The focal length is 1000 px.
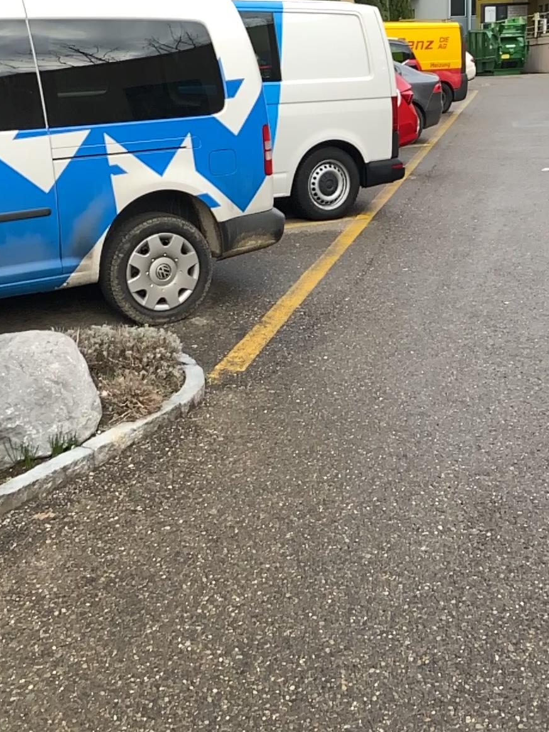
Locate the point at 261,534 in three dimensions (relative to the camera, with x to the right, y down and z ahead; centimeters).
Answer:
(-4, 54, 328)

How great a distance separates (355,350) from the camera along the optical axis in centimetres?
496

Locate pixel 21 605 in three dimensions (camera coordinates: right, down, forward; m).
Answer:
(-0.71, 0.67, 2.94)

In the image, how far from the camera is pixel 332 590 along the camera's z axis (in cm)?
295

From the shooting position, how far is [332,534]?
3271 millimetres

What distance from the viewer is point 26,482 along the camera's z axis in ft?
11.8

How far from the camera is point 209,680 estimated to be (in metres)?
2.58

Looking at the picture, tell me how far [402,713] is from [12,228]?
3.39 metres

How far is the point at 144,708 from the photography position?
2.48 metres

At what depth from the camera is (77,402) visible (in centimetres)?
380

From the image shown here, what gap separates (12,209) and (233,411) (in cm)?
159

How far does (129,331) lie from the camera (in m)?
4.75

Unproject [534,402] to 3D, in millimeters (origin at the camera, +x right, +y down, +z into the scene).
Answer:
(1112, 156, 4266)

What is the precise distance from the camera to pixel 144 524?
3.37 m
